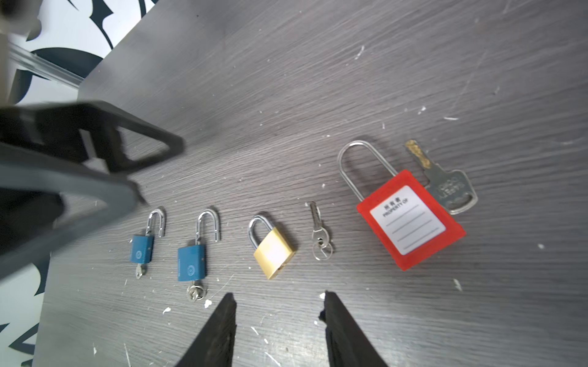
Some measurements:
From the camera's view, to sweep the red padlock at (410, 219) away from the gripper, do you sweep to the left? no
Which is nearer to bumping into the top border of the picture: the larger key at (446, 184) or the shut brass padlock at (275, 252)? the larger key
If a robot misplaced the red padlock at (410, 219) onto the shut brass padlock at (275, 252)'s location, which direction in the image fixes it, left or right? right
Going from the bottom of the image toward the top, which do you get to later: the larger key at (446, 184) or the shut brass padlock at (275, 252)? the larger key
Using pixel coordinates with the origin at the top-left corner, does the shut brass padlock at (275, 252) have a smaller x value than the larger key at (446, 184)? yes
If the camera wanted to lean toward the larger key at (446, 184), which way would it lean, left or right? right
